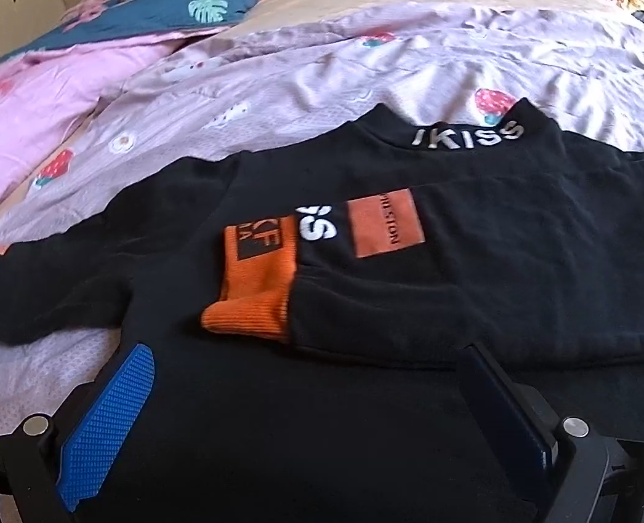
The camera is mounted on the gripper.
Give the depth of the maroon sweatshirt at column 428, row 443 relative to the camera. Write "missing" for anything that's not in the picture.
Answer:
missing
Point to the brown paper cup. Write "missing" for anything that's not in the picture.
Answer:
missing
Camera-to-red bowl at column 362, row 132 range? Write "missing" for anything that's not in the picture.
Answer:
missing
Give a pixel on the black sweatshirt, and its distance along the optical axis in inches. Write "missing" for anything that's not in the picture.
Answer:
column 493, row 256, 7.8 in
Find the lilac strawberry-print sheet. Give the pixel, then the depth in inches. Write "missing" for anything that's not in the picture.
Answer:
column 308, row 83, 15.9 in
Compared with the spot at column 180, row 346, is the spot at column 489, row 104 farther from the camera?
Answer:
Yes.
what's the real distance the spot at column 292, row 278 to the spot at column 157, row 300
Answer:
Around 3.3 in.
